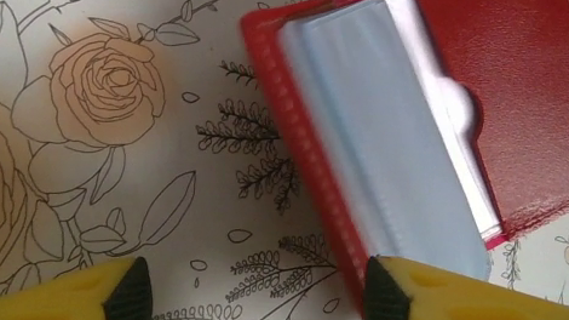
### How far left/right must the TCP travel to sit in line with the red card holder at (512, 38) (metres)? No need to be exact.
0.09 metres to the right

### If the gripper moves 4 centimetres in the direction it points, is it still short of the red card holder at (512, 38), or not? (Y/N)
Y

